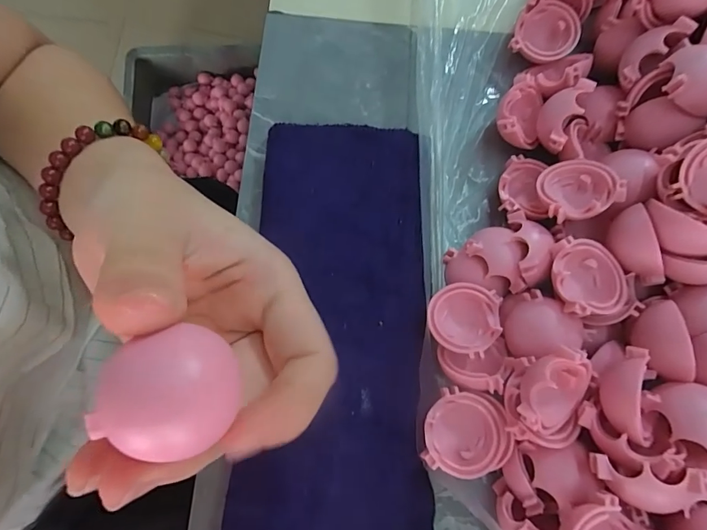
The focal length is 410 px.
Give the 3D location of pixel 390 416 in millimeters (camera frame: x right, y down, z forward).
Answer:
(15, 62, 172)

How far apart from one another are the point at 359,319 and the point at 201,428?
0.321ft

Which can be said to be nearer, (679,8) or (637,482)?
(637,482)

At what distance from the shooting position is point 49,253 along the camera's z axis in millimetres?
246

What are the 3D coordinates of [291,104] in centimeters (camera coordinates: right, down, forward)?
(-3.1, -8.1, 20.9)

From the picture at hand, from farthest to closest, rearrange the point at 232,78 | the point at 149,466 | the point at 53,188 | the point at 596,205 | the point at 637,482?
the point at 232,78 → the point at 53,188 → the point at 596,205 → the point at 637,482 → the point at 149,466

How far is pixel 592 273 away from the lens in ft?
0.557

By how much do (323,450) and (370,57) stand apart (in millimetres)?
189

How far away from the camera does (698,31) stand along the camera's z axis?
171mm

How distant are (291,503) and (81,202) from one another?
0.168 m

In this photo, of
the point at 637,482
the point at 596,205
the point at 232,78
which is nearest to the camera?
the point at 637,482

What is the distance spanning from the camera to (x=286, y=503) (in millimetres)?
164

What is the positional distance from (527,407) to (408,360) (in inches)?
1.96

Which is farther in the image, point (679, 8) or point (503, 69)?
point (503, 69)

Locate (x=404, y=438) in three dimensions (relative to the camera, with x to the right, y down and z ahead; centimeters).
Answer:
(2.1, 7.0, 16.9)

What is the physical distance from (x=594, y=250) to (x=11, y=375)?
0.284 meters

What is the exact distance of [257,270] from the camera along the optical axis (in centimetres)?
13.9

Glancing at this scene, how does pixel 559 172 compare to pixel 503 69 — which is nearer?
pixel 559 172

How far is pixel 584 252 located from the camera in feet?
0.546

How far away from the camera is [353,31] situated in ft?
0.709

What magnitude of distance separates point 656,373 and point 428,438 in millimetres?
87

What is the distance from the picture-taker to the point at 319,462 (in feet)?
0.549

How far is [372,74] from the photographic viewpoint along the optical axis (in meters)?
0.211
